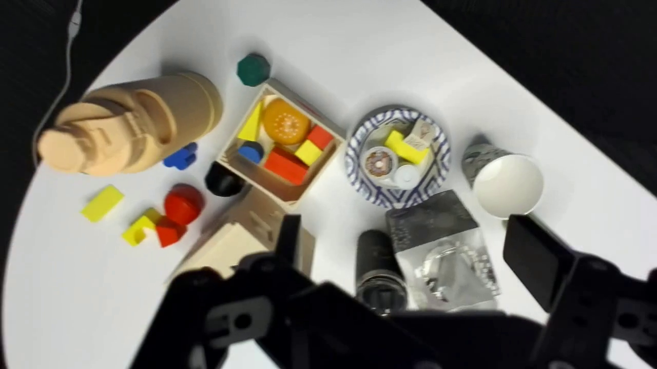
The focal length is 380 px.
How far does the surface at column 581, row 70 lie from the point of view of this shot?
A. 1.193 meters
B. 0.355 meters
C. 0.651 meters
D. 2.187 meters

A

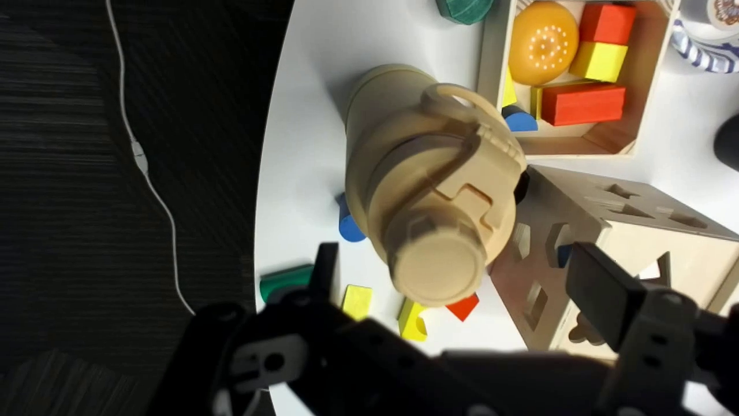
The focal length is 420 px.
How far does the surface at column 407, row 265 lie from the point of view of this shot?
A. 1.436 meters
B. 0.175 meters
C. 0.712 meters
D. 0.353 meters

B

